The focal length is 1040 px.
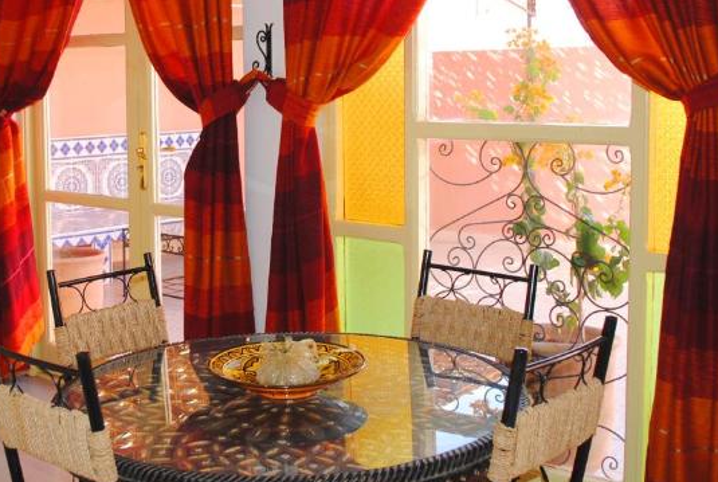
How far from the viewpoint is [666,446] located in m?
3.01

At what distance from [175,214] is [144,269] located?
123cm

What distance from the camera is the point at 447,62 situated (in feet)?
11.9

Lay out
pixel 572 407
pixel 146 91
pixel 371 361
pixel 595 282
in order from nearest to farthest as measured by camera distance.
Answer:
pixel 572 407, pixel 371 361, pixel 595 282, pixel 146 91

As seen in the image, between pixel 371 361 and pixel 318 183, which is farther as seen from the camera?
pixel 318 183

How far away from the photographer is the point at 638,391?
3360 mm

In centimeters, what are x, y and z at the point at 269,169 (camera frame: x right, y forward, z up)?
(-34, 392, 27)

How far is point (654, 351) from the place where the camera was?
3.33m

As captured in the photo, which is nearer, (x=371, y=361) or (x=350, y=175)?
(x=371, y=361)

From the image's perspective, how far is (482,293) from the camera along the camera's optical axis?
370 centimetres

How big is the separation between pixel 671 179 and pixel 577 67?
456mm

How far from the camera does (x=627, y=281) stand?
337 centimetres

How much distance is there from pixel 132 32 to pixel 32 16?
0.47m

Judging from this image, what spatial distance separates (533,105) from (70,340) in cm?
165

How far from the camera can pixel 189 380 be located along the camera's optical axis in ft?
8.75

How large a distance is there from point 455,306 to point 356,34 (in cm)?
98

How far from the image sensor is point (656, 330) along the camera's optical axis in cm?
332

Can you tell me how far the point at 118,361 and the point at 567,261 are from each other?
151 cm

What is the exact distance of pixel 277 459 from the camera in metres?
2.17

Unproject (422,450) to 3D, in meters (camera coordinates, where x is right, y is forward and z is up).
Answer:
(0.13, 2.23, -0.43)

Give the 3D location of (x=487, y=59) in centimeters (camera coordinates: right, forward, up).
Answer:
(43, 354, 61)

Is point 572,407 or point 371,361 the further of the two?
point 371,361

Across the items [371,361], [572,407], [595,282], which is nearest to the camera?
[572,407]
